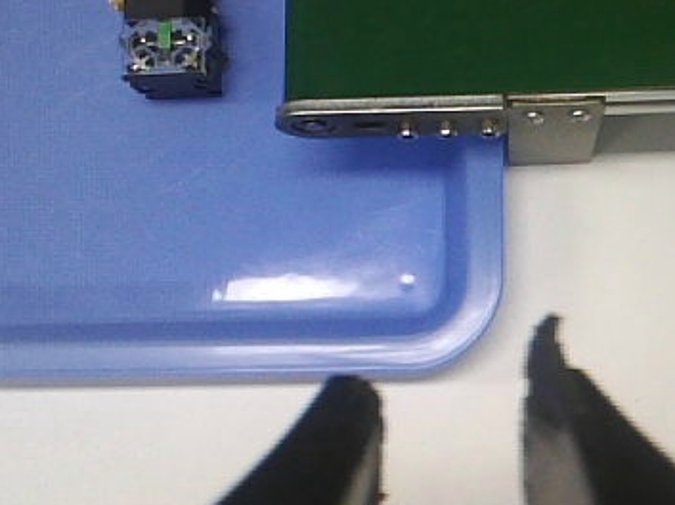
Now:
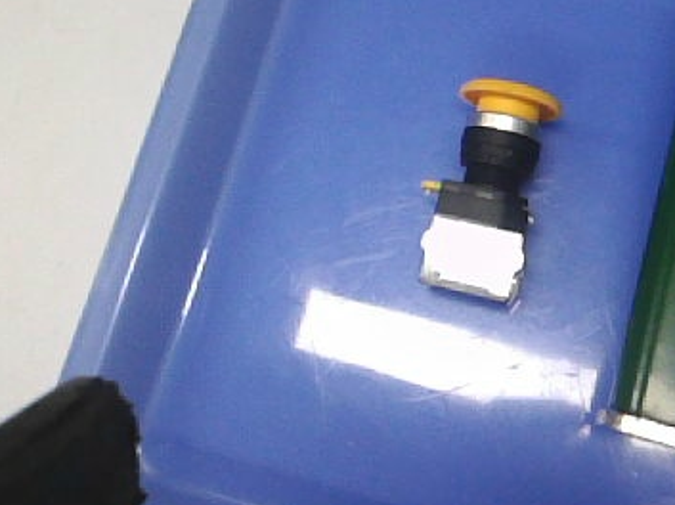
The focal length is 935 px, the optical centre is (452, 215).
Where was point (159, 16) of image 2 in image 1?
out of view
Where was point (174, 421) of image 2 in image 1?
out of view
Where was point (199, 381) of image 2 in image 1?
out of view
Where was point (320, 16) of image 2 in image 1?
out of view
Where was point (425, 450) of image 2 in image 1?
[176, 230]
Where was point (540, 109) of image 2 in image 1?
out of view
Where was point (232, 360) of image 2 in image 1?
out of view
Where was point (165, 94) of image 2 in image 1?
out of view
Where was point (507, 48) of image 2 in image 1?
out of view
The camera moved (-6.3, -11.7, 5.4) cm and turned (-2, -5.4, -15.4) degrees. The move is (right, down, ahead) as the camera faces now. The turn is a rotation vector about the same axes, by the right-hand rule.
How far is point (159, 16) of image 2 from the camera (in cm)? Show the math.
Match in image 1: out of view, so can't triangulate
Estimated depth: about 38.6 cm
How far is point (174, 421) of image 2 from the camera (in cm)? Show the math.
Match in image 1: out of view, so can't triangulate
Estimated depth: about 34.9 cm
